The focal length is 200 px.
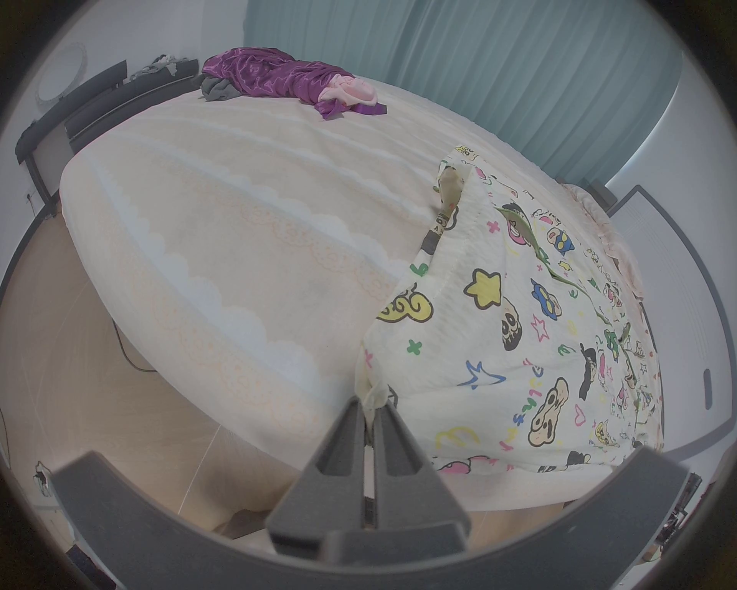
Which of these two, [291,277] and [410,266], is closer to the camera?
[291,277]

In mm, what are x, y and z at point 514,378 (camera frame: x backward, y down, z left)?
(-95, 49, -86)

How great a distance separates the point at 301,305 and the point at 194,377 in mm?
66

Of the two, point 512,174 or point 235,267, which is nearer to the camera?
point 235,267

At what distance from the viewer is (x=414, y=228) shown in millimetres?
144

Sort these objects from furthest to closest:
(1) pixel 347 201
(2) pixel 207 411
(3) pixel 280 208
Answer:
1. (1) pixel 347 201
2. (3) pixel 280 208
3. (2) pixel 207 411

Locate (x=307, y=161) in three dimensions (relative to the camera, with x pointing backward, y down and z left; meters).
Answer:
(-0.158, -0.122, 0.055)

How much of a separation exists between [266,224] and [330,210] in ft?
0.142

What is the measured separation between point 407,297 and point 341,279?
1.42 inches

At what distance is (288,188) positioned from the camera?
13.2 cm

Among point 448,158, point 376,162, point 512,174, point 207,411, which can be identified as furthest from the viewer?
point 512,174

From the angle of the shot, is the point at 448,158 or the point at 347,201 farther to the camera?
the point at 448,158

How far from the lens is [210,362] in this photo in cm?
7.6

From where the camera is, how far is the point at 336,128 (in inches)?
8.74

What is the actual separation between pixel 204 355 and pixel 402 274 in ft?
0.374

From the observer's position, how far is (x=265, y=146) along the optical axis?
0.161 m

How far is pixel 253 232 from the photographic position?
105 mm

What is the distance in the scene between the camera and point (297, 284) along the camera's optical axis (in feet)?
0.320

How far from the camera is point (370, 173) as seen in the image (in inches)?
6.79

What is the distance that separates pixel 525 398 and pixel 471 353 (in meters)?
0.048

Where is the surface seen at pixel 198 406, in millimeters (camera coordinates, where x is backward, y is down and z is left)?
(-79, 60, 91)

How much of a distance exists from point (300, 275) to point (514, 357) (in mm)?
139

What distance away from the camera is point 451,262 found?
0.106 meters
